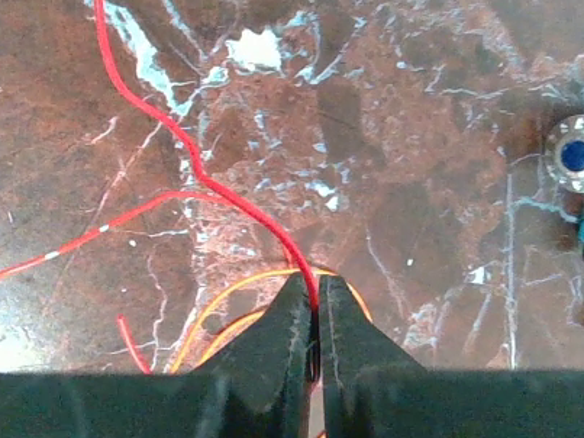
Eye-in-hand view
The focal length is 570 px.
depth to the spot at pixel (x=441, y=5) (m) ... 0.231
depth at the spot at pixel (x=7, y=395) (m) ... 0.037
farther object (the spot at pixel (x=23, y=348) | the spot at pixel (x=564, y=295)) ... spot at pixel (x=564, y=295)
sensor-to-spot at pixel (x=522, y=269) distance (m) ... 0.312
